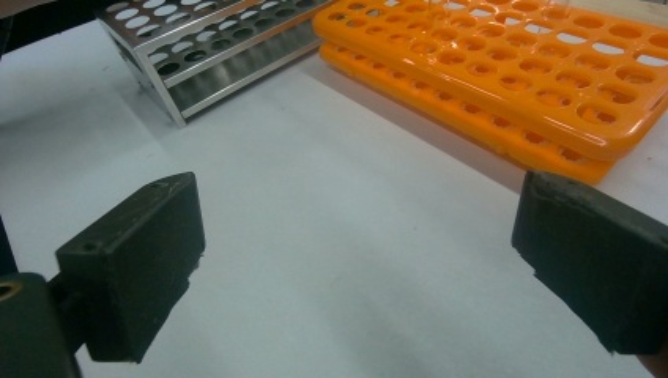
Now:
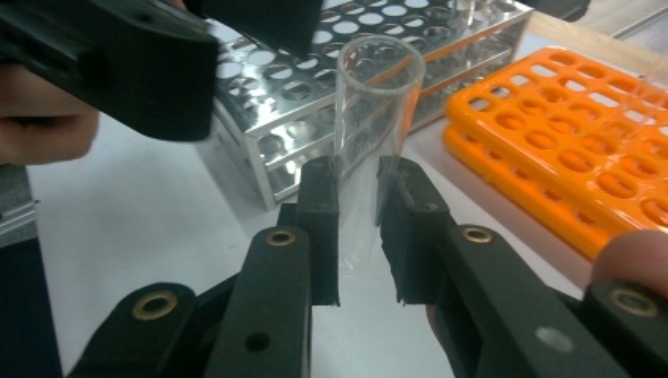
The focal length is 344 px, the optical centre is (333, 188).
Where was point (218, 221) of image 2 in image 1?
[138, 141]
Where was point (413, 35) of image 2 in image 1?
out of view
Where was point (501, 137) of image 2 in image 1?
[348, 34]
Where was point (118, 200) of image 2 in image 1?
[55, 141]
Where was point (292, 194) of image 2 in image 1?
[199, 113]
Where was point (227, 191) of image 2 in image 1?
[147, 121]
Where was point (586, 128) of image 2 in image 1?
[413, 18]
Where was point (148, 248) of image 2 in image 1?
[81, 167]
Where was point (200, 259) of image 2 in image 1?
[124, 167]
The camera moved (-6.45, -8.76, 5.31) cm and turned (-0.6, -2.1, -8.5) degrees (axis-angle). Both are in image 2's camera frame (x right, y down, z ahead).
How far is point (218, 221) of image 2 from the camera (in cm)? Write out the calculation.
In image 1: (138, 141)
Lens distortion: small
With the camera's turn undone = (138, 141) rotated by (0.6, 2.1, 8.5) degrees = (163, 111)
Parallax in y = 111 - 221 = -110 px
Pixels from centre = 111 - 188 = -77 px
Depth = (focal length × move down - pixels from centre × move ahead) / parallax = (344 × (-8.76) - (-77) × 5.31) / (-110) = (-3013.44 - (-408.87)) / (-110) = -2604.57 / (-110) = 23.7 cm
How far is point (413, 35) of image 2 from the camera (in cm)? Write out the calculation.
In image 1: out of view, so can't triangulate
Estimated depth ≈ 24.1 cm
